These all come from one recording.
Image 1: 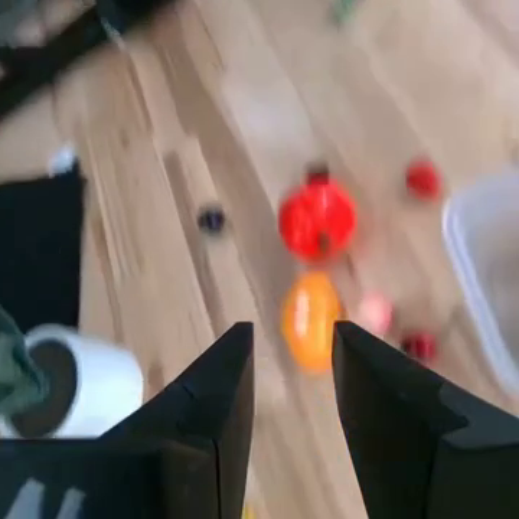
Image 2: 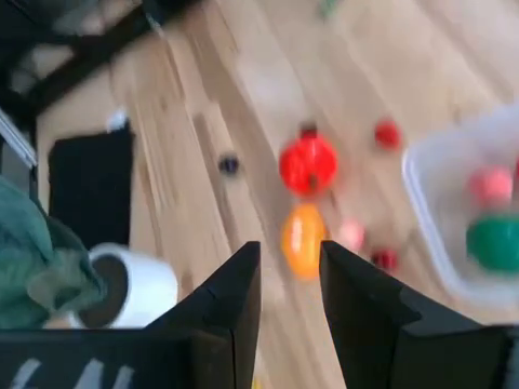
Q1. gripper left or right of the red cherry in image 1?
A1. Left.

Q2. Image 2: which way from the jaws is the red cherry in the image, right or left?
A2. Right.

